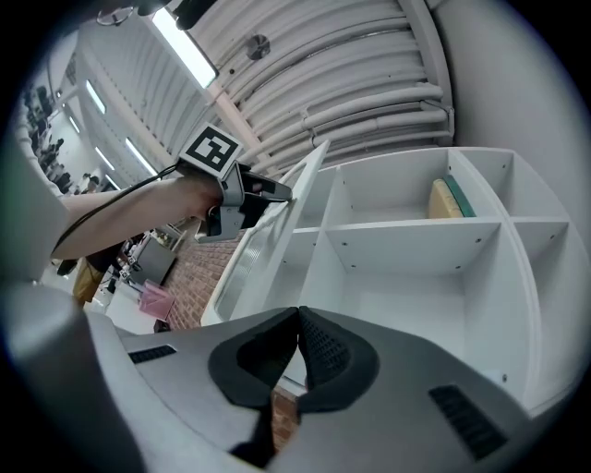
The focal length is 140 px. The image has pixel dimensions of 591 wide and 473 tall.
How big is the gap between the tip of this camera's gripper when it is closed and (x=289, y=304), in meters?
0.492

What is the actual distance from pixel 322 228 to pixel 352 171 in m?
0.331

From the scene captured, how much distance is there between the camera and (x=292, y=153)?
1180mm

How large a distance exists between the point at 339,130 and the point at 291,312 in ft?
4.042

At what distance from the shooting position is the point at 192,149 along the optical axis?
0.442 feet

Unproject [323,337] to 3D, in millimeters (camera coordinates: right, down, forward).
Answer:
(16, 63, 74)

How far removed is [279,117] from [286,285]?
1.676 m

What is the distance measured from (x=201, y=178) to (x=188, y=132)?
267.0cm

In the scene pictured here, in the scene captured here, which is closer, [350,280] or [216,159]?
[216,159]

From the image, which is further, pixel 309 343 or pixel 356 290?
pixel 356 290

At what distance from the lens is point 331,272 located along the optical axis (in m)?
0.382

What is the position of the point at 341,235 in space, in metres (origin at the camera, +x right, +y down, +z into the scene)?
(0.109, -0.001, 0.335)

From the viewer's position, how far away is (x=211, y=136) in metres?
0.146

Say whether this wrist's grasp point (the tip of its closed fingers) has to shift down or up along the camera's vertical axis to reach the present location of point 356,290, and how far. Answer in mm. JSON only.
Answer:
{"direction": "down", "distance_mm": 137}

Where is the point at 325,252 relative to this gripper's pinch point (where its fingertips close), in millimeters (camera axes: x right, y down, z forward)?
(79, -9, 243)

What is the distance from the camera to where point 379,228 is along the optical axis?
27.1 centimetres

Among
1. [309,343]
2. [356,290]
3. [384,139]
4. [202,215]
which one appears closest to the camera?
[309,343]

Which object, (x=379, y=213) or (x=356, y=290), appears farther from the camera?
(x=379, y=213)

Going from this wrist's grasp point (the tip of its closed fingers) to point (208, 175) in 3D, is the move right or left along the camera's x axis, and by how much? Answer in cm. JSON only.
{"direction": "left", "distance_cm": 12.3}

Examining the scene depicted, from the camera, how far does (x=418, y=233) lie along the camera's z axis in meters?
0.234

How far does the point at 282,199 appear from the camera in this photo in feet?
0.819

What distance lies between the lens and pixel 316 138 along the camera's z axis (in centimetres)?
101.5

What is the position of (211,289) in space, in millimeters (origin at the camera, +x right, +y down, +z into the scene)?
(-718, 451, 1010)

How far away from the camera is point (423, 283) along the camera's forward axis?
0.333 meters

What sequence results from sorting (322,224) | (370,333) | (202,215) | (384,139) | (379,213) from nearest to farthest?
(370,333) → (202,215) → (322,224) → (379,213) → (384,139)

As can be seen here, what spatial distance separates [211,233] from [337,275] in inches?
14.31

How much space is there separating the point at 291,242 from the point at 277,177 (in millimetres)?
1279
